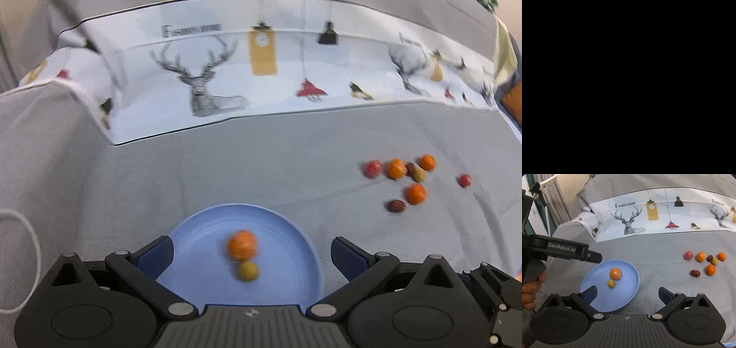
**Work out how far the brown date at 695,273 is from the camera's viewpoint. Report lengths in inches.**
Approx. 10.1 inches

**So how far away from us is the small green fruit at 611,283 in this picture? Report lengths in inches.**
Approx. 11.9 inches

**how far between the small green fruit at 611,283 and the brown date at 695,273
Report lengths in inches.**
Approx. 10.4 inches

**Which lies at the greater depth: the spot at 675,304 or the spot at 552,287?**
The spot at 552,287

**How far into the scene is the blue plate at 629,267, counting from the camera? Report lengths in inches.**
Approx. 13.3 inches

**What depth does the camera see the red fruit at 688,255 at? Report lengths in inches.**
Approx. 12.2 inches

**how far away is the blue plate at 629,267 from the red fruit at 688,255
Report lengths in inches.**
Approx. 8.6 inches

**What is the distance between the camera and the spot at 643,260? Report lengths in inches.**
Approx. 14.6 inches

